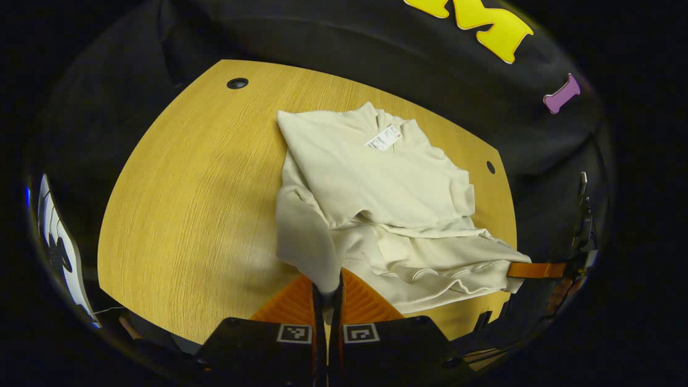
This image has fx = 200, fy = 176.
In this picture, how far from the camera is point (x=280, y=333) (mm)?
56 millimeters.

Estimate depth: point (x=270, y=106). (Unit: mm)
353 millimeters.

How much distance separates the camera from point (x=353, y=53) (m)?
0.417 meters.

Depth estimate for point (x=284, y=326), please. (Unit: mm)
62 millimeters.

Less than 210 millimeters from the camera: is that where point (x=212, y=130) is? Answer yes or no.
No.

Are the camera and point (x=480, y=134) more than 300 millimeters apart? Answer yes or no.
Yes.

